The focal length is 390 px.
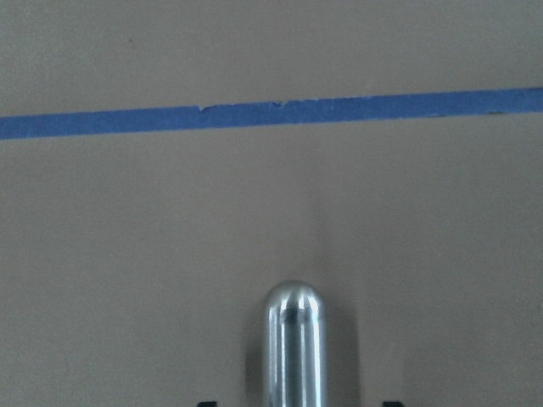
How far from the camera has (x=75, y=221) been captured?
0.175m

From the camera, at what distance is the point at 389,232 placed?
16.6 centimetres

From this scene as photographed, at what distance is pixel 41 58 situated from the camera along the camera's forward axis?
184mm

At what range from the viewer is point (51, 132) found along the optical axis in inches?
7.05

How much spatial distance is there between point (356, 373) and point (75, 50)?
19.0cm

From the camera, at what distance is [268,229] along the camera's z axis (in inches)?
6.65

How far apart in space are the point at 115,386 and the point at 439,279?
14.4 centimetres

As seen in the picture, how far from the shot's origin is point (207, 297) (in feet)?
0.553

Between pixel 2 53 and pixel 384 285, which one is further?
pixel 2 53

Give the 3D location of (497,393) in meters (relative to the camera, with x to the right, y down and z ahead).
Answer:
(0.091, 0.076, 0.158)

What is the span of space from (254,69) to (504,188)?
0.391 ft

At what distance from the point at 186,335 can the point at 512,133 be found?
163 millimetres

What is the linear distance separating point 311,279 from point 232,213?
4.4 centimetres

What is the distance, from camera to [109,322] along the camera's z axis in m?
0.171

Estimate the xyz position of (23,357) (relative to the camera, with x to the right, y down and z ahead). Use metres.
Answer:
(-0.109, 0.067, 0.172)

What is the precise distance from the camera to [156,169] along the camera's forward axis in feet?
0.571

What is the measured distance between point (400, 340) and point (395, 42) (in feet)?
0.420

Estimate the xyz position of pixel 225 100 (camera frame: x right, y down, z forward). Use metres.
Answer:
(-0.021, -0.047, 0.175)

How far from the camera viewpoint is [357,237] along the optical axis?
6.55 inches
